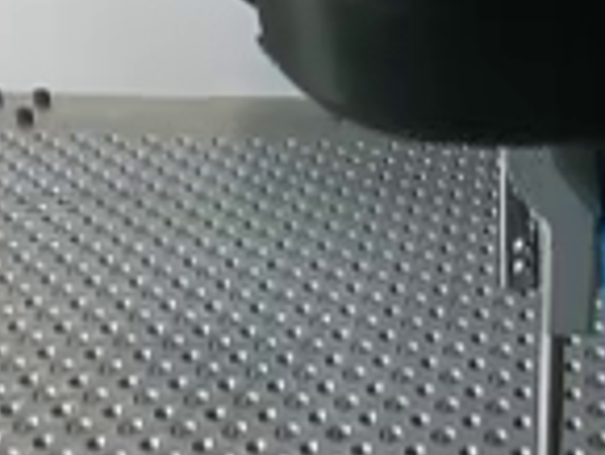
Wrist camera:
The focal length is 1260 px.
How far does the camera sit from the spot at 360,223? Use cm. 64.2 cm
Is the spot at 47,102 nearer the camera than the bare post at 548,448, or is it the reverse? The bare post at 548,448
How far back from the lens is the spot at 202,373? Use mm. 534 mm
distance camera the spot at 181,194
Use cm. 68.4 cm
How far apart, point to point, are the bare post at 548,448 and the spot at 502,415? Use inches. 3.6 in
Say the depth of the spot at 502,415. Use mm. 489 mm
